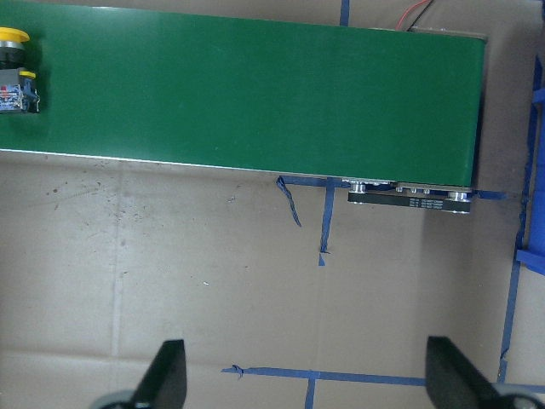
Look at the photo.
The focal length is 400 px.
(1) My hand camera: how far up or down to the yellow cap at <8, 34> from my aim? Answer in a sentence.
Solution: The yellow cap at <8, 34> is 19.5 centimetres up.
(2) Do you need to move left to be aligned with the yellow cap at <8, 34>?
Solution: Yes.
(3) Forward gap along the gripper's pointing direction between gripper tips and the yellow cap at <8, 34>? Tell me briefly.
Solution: Estimated 23.7 centimetres.
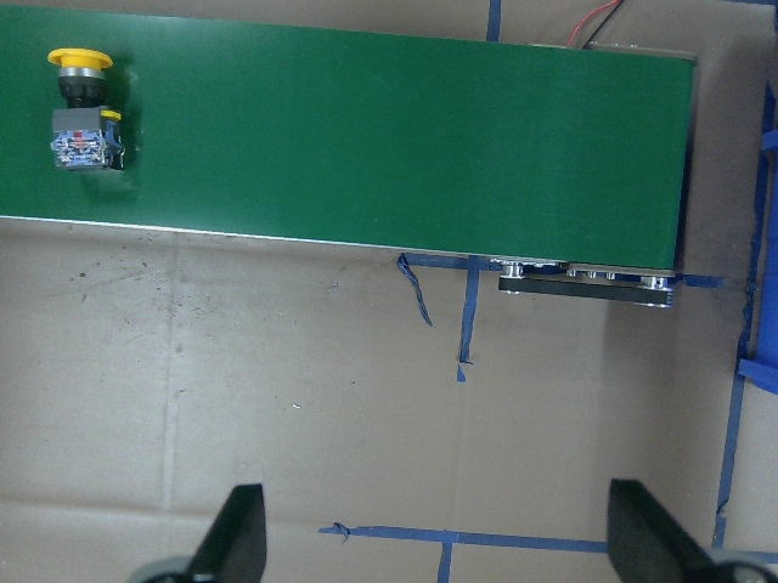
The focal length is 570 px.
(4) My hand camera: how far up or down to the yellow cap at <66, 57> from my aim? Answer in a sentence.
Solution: The yellow cap at <66, 57> is 19.1 centimetres up.
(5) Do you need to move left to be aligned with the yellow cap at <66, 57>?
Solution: Yes.
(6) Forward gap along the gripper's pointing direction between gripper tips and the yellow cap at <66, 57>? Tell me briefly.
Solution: Estimated 24.3 centimetres.
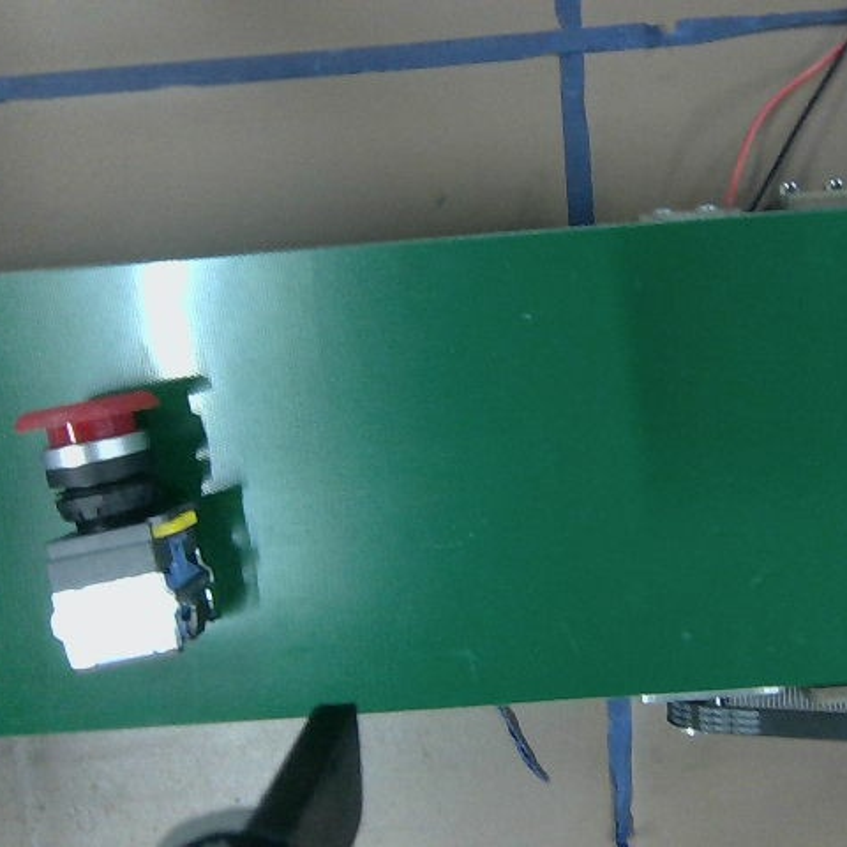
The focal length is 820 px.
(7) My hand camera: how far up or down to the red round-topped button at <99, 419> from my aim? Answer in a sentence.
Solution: The red round-topped button at <99, 419> is 4.9 centimetres up.
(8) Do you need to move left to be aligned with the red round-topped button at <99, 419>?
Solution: Yes.
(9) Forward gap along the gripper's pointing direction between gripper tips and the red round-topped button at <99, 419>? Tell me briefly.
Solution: Estimated 9.5 centimetres.
